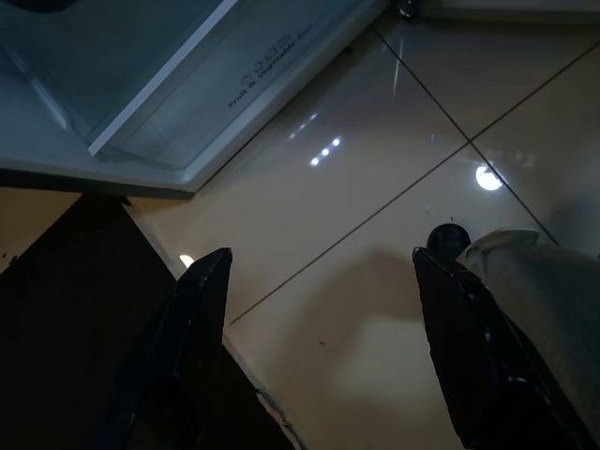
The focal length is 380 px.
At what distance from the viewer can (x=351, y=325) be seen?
2.053 ft

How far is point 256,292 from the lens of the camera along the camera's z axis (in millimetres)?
655

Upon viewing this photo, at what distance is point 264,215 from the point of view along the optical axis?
646 millimetres

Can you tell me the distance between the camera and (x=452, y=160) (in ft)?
1.937

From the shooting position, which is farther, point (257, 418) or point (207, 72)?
point (257, 418)

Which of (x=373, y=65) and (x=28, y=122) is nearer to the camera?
(x=28, y=122)

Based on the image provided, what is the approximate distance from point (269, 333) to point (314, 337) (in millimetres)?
77

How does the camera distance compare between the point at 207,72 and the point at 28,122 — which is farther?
the point at 207,72

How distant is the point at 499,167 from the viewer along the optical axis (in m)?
0.577

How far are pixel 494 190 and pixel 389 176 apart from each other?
0.516 feet

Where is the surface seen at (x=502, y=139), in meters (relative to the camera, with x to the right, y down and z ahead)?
(0.298, -0.128, 0.575)

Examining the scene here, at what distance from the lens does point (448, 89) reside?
1.918 ft

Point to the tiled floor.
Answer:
(375, 187)

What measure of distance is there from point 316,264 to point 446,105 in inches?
12.65

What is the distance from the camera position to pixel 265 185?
64.2cm

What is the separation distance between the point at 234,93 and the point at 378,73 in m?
0.235

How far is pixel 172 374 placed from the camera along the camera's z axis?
0.065 m

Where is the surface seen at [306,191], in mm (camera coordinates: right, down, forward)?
(5, -54, 632)
